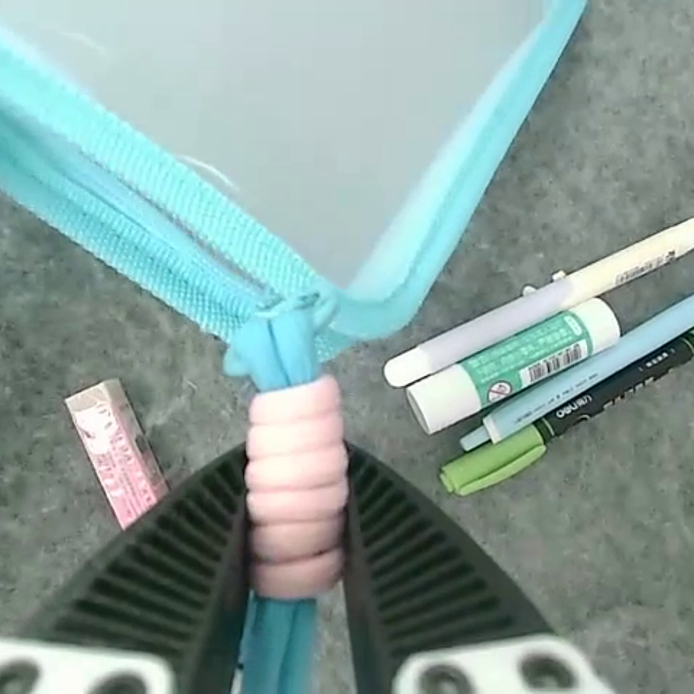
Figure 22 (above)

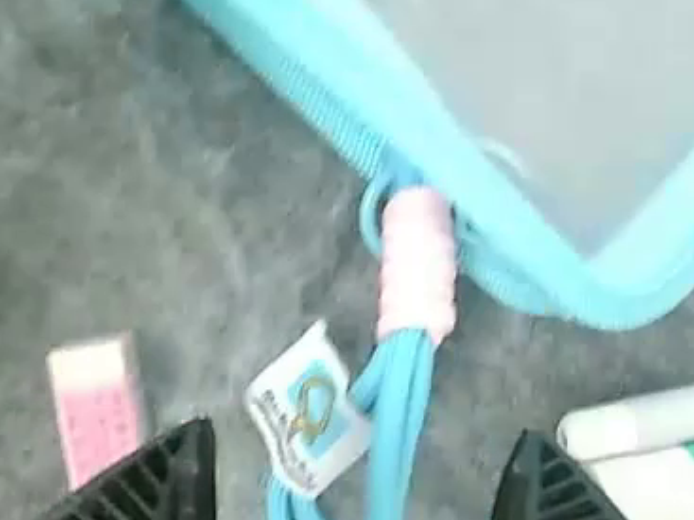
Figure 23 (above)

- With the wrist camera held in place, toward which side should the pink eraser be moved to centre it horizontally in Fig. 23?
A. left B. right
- B
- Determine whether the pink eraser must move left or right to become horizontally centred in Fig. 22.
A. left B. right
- B
